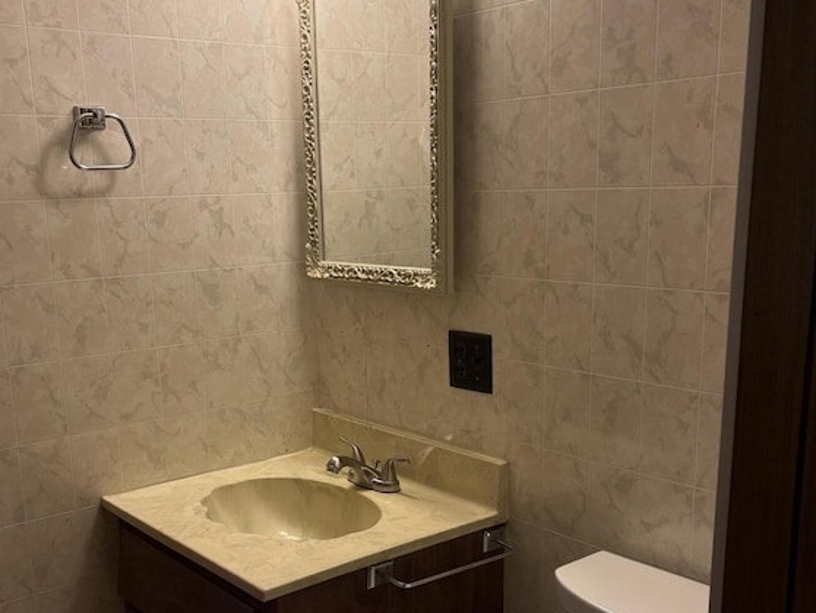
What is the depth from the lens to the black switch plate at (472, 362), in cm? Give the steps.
Edges: (470, 331), (471, 392)
Physical span across the line of sight ≈ 12.6 cm
Span in pixels = sqrt((471 - 470)^2 + (392 - 331)^2) = 61 px
Focal length ≈ 950 px
Depth = focal length * physical span / span in pixels = 950 * 12.6 / 61 = 196.2 cm
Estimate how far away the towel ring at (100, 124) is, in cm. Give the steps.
Edges: (67, 147), (137, 147)
Physical span across the line of sight ≈ 14.2 cm
Span in pixels = 137 - 67 = 70 px
Depth = focal length * physical span / span in pixels = 950 * 14.2 / 70 = 192.7 cm
